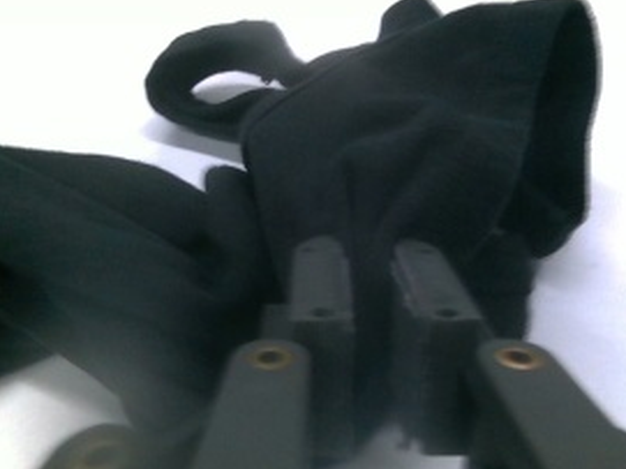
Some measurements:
Q: In the actual world, the spot at 410,236 is how far from the spot at 225,105? Report lengths in centimeters. Format: JSON
A: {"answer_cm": 13.0}
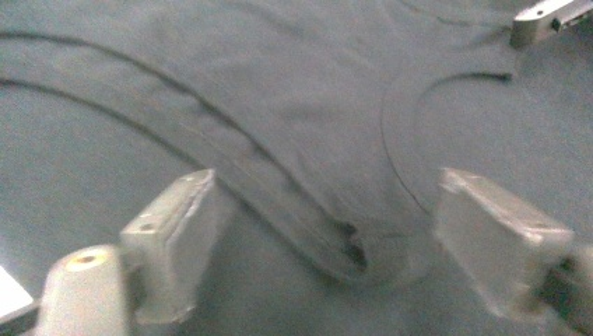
Q: In the actual world, the spot at 279,200 is how far from the spot at 55,42? Report lengths in centimeters. Format: JSON
A: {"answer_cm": 13.9}
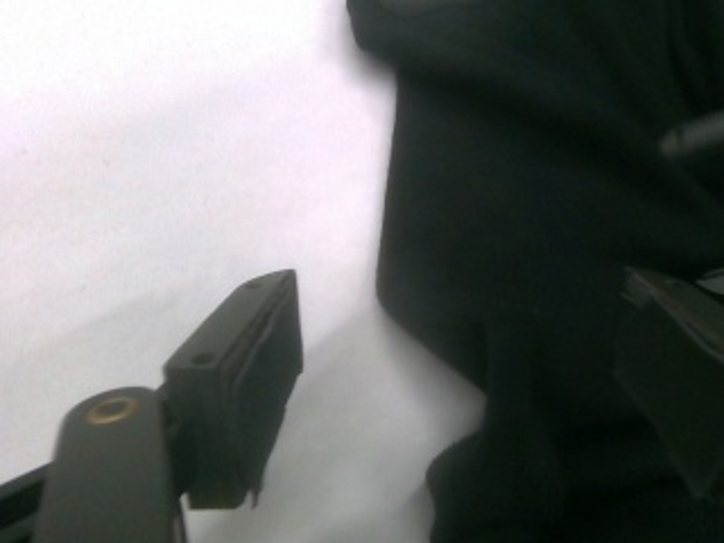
Q: In the actual world, the spot at 132,408 is how far from the spot at 354,388? Report lengths in centimeters. Format: JSON
A: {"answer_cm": 7.1}
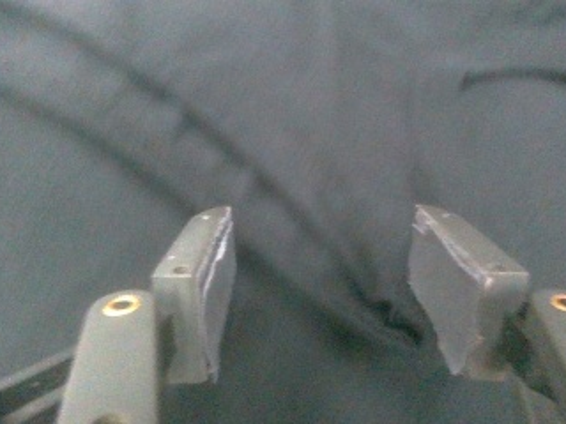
Q: In the actual world, the spot at 333,318 is how far from the spot at 294,301? Report lengths in centimeters. Format: JSON
A: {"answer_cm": 1.1}
